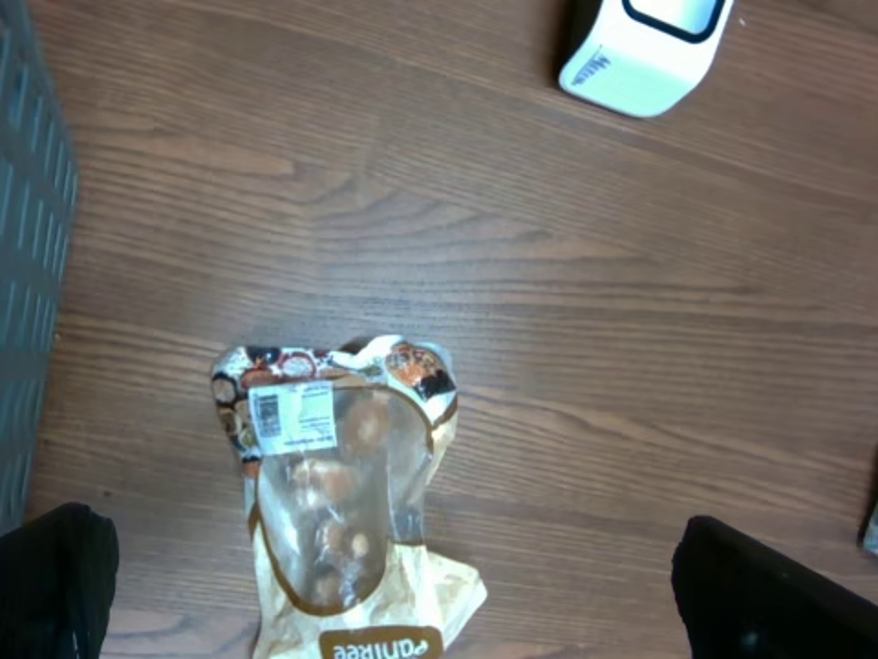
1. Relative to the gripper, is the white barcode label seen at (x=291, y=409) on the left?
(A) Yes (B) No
(A) Yes
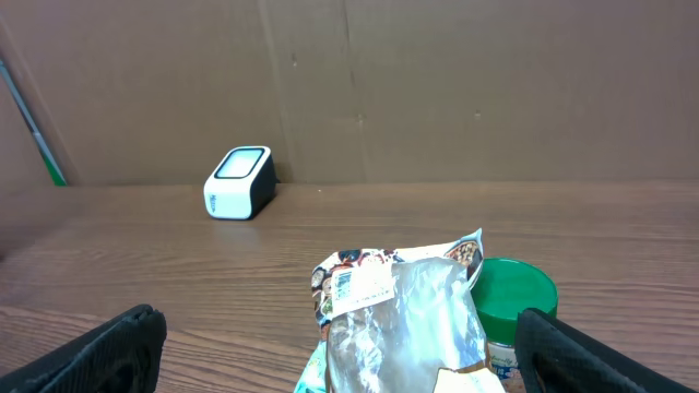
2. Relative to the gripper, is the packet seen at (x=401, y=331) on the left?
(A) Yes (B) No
(B) No
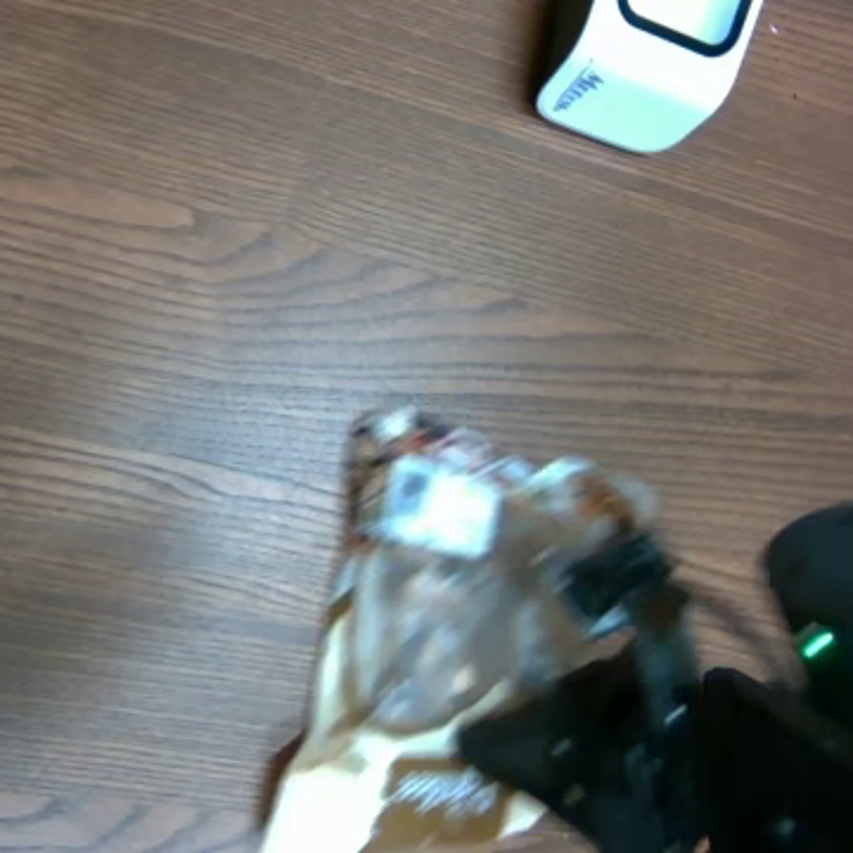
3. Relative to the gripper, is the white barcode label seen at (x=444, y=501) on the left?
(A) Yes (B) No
(B) No
